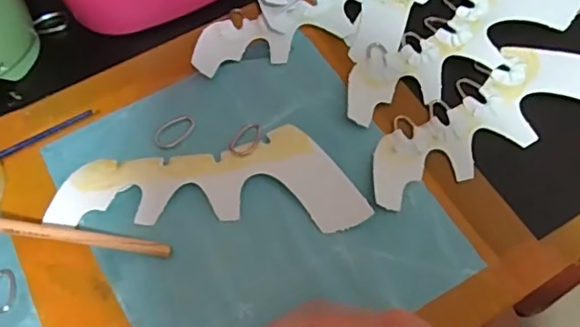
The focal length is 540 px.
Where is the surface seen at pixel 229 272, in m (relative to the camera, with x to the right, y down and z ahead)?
(-0.042, 0.075, 0.375)

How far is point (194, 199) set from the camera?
0.395 metres

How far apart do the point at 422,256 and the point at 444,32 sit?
0.195 metres

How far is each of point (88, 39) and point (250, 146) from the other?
0.181 metres

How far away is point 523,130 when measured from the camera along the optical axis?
421 mm

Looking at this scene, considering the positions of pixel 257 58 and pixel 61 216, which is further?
pixel 257 58

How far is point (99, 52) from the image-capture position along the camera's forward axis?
0.464 metres

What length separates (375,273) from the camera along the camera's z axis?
375mm

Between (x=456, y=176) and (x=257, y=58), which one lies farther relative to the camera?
(x=257, y=58)

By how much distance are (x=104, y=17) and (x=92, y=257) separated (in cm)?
19.1

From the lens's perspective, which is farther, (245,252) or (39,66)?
(39,66)

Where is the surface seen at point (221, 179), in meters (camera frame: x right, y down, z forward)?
(-0.050, 0.012, 0.398)

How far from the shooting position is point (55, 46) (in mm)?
463

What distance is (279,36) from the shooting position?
1.488ft

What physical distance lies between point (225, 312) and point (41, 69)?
25.8 centimetres

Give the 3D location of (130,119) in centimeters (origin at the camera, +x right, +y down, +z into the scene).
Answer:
(-12.6, -3.4, 42.9)

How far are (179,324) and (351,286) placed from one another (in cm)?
11.9

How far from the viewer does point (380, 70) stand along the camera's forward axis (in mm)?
446

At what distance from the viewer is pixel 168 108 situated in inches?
16.99

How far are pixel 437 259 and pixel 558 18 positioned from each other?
0.250 meters

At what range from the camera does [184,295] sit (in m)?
0.369
